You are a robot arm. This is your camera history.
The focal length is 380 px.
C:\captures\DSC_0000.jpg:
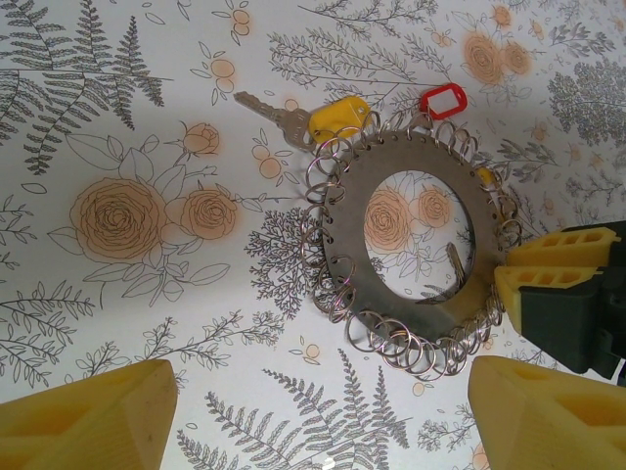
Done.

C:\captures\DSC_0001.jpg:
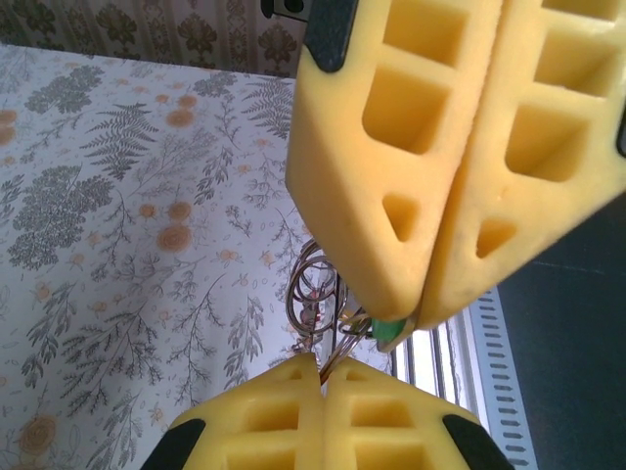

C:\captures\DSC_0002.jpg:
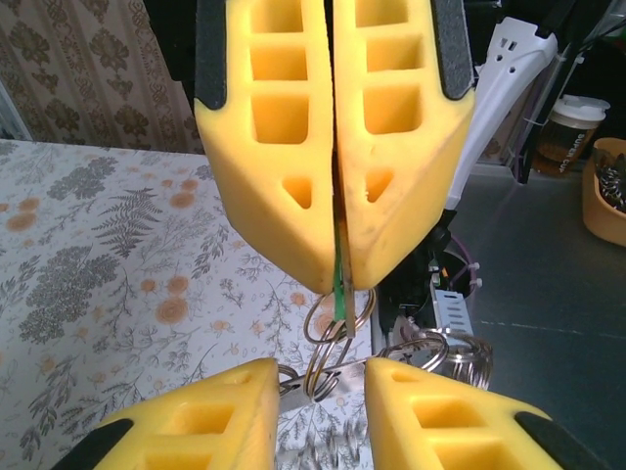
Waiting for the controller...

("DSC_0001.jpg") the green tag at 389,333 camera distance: 67 mm.
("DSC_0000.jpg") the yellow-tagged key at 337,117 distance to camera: 234 mm.
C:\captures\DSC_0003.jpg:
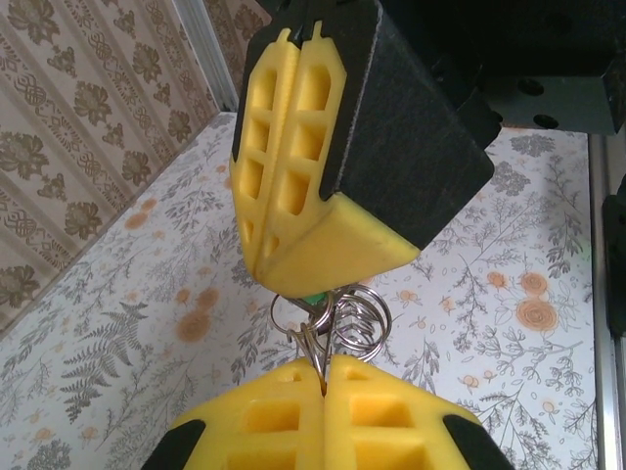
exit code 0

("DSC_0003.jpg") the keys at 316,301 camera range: 118 mm.
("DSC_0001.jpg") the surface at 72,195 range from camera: 472 mm.
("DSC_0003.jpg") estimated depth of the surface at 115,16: 644 mm.
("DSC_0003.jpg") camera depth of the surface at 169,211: 654 mm.
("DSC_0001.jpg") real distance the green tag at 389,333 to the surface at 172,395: 347 mm.
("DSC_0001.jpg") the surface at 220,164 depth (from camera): 524 mm.
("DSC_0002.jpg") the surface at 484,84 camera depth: 381 mm.
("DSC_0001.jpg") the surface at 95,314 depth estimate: 389 mm.
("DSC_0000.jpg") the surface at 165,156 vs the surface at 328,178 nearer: The surface at 165,156.
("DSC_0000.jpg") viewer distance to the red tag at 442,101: 276 mm.
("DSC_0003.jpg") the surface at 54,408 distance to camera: 443 mm.
